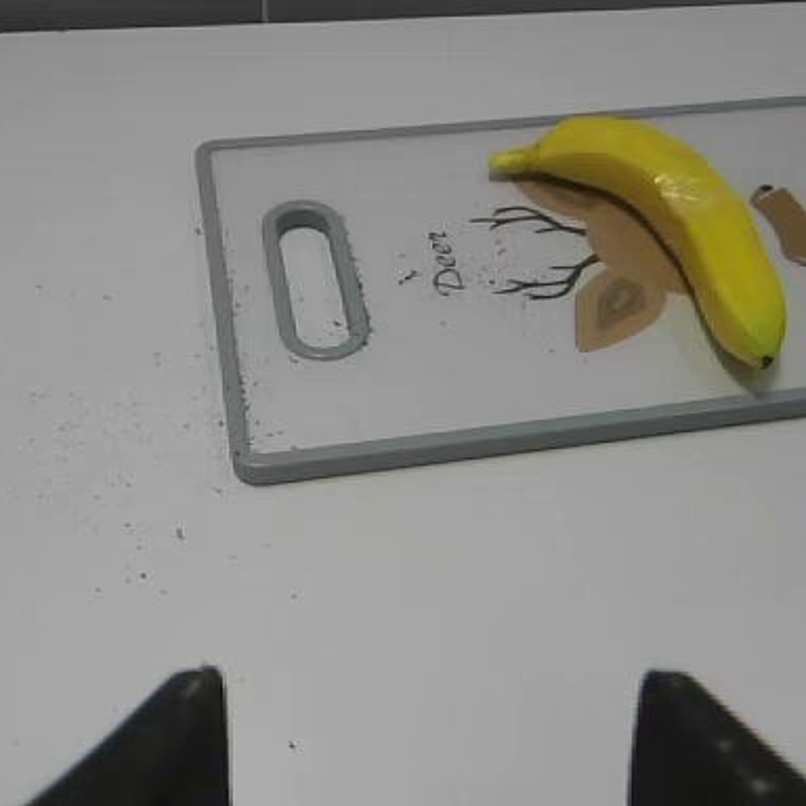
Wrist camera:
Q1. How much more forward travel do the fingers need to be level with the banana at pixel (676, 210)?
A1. 38.4 centimeters

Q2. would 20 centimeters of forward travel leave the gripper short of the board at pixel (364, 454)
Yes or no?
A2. Yes

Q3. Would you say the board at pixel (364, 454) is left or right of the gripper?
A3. Left

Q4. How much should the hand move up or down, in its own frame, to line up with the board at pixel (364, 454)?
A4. 6.5 centimeters down

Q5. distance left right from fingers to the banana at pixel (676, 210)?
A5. 11.7 centimeters to the right

